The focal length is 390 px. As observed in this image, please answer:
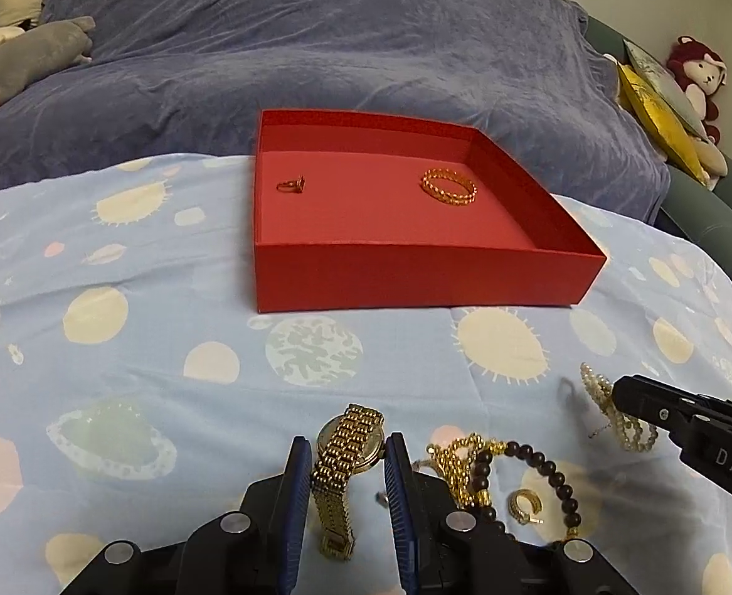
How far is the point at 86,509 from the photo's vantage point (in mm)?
116

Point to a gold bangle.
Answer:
(448, 187)

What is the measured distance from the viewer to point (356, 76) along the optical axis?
742 mm

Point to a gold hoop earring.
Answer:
(525,506)

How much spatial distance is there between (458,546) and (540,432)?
0.498 feet

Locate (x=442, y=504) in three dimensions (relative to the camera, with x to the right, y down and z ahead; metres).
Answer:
(0.018, 0.047, 0.079)

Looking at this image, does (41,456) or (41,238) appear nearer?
(41,456)

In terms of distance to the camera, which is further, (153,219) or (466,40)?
(466,40)

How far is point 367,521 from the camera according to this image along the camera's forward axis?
14.3cm

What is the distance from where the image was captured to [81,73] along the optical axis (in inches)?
26.81

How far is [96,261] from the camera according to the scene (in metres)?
0.227

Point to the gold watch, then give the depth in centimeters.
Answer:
(346, 465), 11.0 centimeters

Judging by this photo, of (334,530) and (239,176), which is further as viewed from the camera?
(239,176)

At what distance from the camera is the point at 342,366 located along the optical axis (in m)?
0.201

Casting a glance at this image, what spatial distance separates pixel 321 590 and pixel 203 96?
2.676 ft

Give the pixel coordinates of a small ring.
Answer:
[290, 184]

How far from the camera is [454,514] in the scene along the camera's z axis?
0.072 metres

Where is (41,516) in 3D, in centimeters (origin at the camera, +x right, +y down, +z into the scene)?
(-14.5, 9.1, 10.6)

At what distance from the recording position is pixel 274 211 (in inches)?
11.71

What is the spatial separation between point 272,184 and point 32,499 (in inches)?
11.74

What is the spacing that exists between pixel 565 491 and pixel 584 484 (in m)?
0.020

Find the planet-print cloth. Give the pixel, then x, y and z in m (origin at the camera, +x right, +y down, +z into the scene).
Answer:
[97,371], at (-0.142, 0.034, 0.168)
